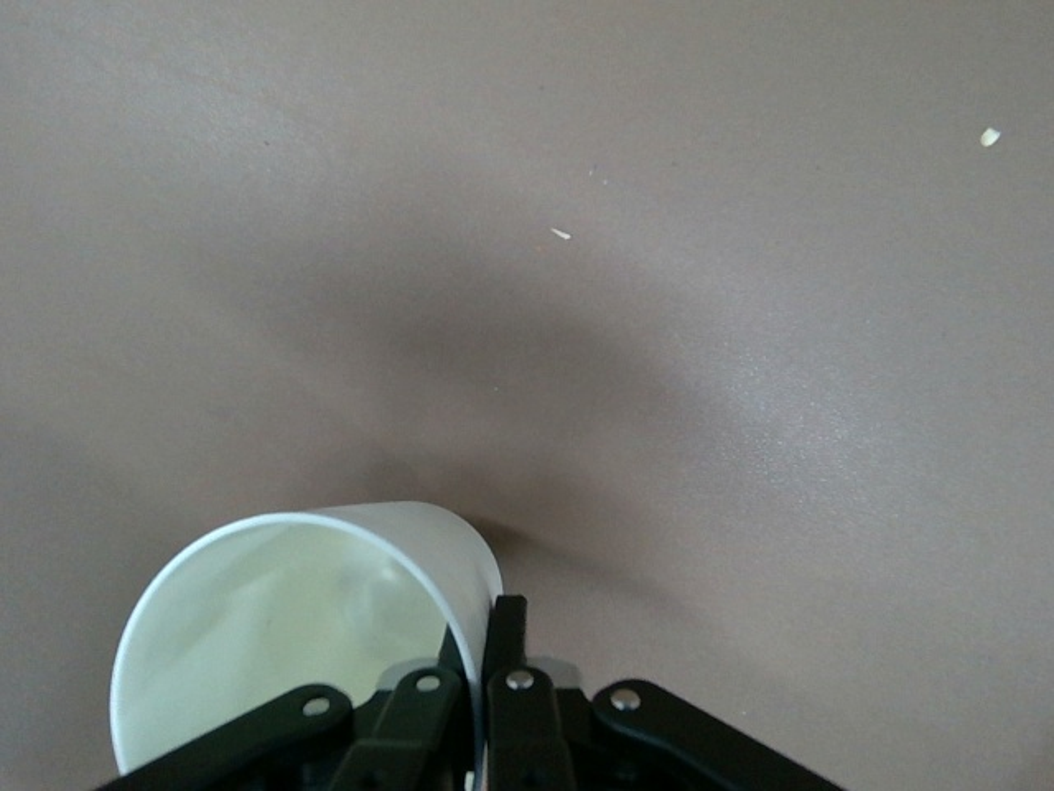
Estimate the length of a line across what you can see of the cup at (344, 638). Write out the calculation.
True size ≈ 7.4 cm
Opposite edges: (123, 635), (485, 640)
Size in the image = √((485 − 123)² + (640 − 635)²) = 362 px
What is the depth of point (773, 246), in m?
0.190
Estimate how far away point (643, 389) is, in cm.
19.8
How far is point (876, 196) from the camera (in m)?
0.186
